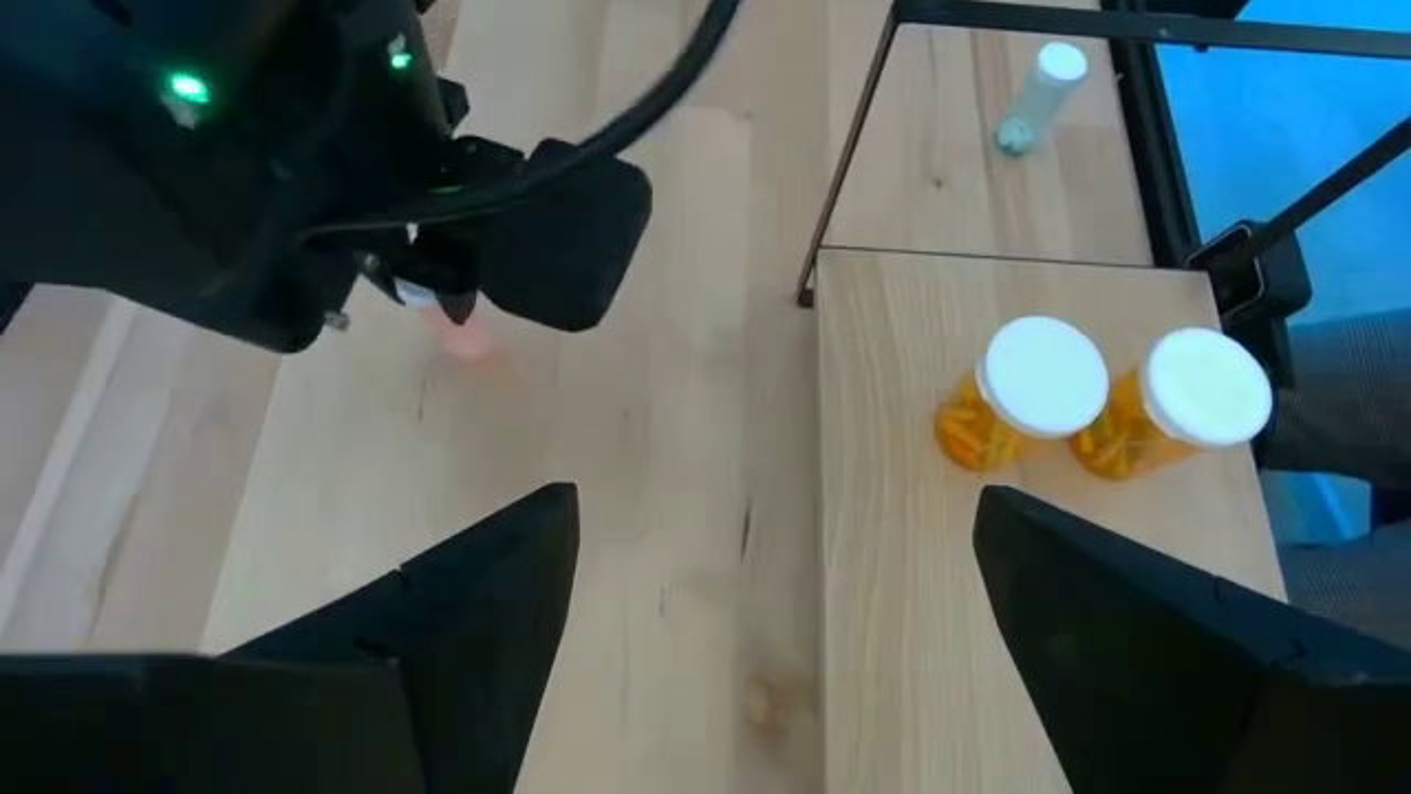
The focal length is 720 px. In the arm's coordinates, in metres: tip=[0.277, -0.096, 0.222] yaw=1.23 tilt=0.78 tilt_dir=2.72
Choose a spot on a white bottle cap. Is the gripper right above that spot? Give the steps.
White bottle cap: pixel (1041, 371)
Where the gripper would land: (694, 660)
Offset right in the image ~ 0.117 m
Offset up in the image ~ 0.088 m
Image right, in the arm's axes = (cos(yaw), sin(yaw)) = (cos(1.23), sin(1.23)) = (0.334, 0.942)
Image up, in the arm's axes = (-sin(yaw), cos(yaw)) = (-0.942, 0.334)
Move = offset right * image right + offset up * image up = 0.117 * (0.334, 0.942) + 0.088 * (-0.942, 0.334) = (-0.044, 0.140) m
New position = tip + move = (0.277, -0.096) + (-0.044, 0.140) = (0.233, 0.044) m
Distance to move = sqrt((-0.044)**2 + 0.140**2) = 0.147 m
Lined up (within 0.02 m)? 0.147 >= 0.02, so no
